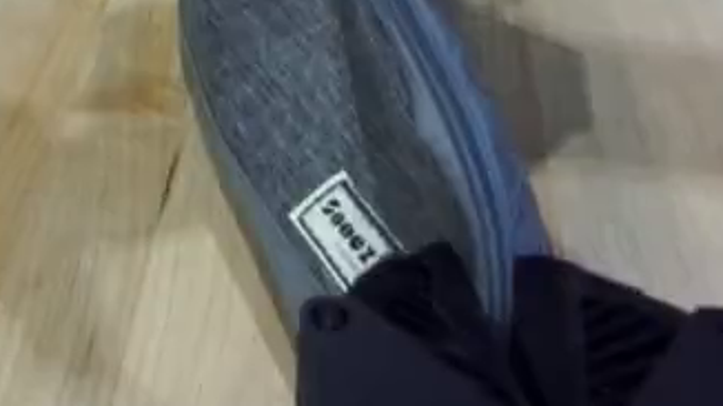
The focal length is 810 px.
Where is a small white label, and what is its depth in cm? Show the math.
Position in the image: (349, 227)
Endpoints: (313, 251), (370, 209)
Apparent span = √((370 − 313)² + (251 − 209)²) = 71 px
Real span ≈ 2.0 cm
Depth = focal length × real span / apparent span = 810 × 2.0 / 71 = 22.8 cm
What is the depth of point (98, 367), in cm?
24.1
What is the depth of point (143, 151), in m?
0.299
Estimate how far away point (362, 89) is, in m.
0.224
